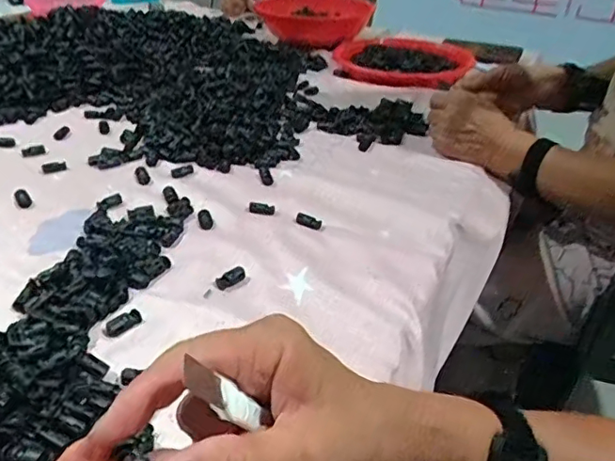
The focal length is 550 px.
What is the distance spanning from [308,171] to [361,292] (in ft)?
0.739

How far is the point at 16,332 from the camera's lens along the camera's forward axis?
1.348 feet

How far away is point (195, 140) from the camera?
689 mm

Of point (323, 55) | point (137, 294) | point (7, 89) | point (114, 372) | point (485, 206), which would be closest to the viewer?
point (114, 372)

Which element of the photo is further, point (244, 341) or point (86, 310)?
point (86, 310)

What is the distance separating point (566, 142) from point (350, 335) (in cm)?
63.4

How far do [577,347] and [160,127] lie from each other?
583 millimetres

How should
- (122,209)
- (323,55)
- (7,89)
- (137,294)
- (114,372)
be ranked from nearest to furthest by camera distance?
(114,372) → (137,294) → (122,209) → (7,89) → (323,55)

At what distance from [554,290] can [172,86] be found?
1.952ft

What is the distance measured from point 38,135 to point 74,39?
0.776 feet

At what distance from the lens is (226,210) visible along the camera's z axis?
0.585 meters

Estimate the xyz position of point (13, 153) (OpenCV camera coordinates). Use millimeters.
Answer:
(-360, -94, 677)

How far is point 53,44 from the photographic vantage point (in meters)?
0.855

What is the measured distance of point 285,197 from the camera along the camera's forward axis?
60.4 centimetres

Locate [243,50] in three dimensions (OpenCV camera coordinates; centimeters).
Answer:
(-11.3, -31.7, 97.4)

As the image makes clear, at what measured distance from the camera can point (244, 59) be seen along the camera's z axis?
0.943m

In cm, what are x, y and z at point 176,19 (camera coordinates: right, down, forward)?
(-23.9, -38.4, 100.7)

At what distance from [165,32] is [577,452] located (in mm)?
915

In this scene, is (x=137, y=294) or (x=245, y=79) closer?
(x=137, y=294)

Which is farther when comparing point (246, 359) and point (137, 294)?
point (137, 294)

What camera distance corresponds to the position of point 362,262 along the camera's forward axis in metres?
0.515

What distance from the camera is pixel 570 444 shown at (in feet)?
0.989

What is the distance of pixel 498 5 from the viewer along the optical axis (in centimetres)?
190.9
